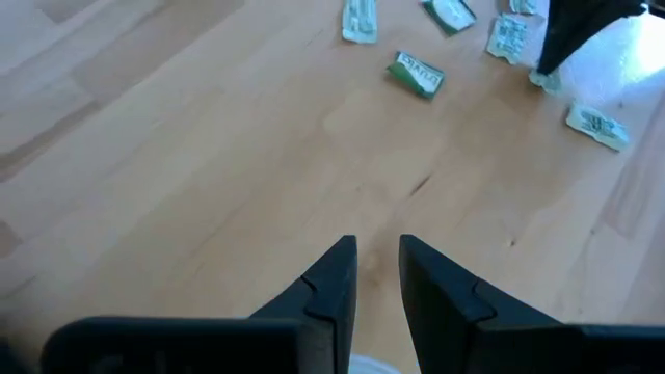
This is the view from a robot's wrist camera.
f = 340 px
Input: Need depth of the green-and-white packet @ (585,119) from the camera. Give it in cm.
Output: 32.6 centimeters, roughly.
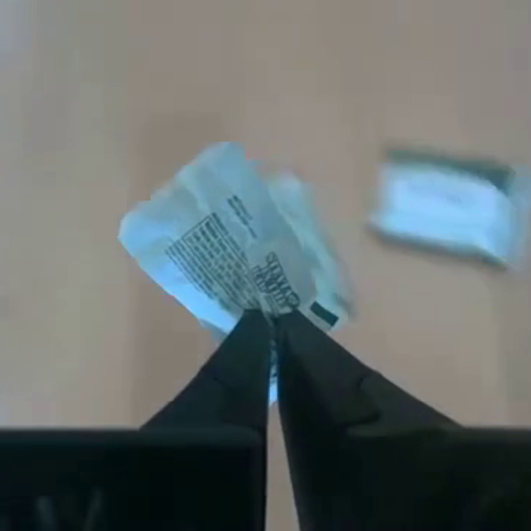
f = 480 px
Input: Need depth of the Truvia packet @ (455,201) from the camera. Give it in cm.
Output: 18.4 centimeters, roughly.
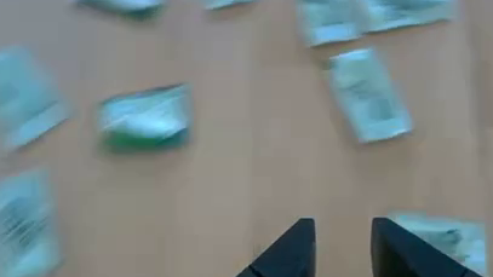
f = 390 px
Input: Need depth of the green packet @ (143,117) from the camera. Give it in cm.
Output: 23.6 centimeters, roughly.
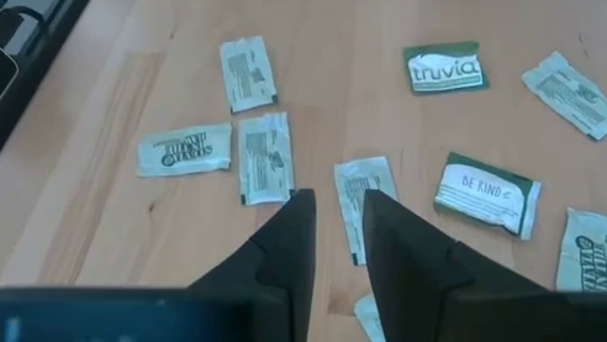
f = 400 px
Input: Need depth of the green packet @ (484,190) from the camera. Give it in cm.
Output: 22.8 centimeters, roughly.
